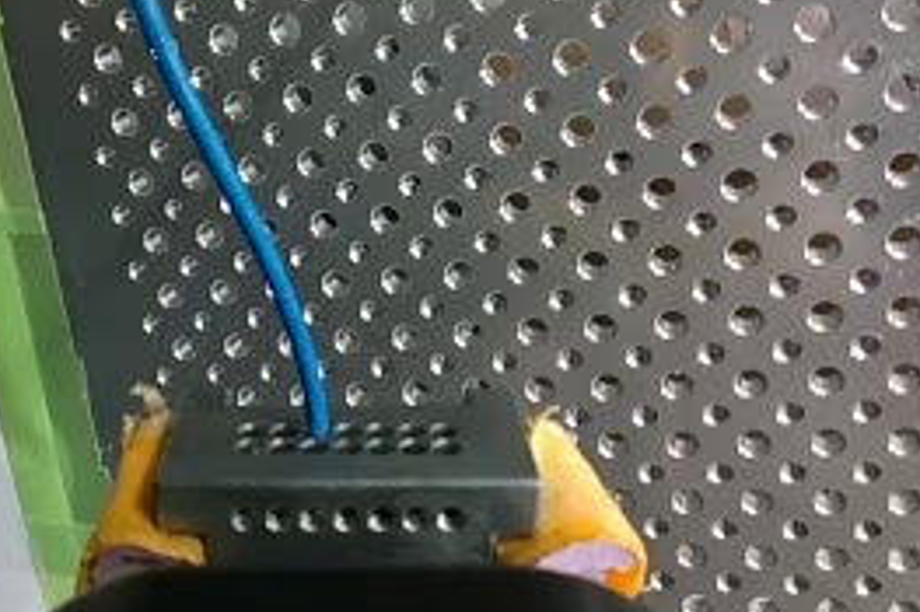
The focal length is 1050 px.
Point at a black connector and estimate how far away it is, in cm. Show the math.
Pixel: (348, 473)
Endpoints: (159, 477), (536, 477)
Size in pixels = 536 − 159 = 377 px
Real size ≈ 4.1 cm
Distance from the camera = focal length × real size / size in pixels = 1050 × 4.1 / 377 = 11.4 cm
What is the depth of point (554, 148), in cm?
29.8
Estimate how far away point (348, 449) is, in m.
0.121
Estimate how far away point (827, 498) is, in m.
0.320
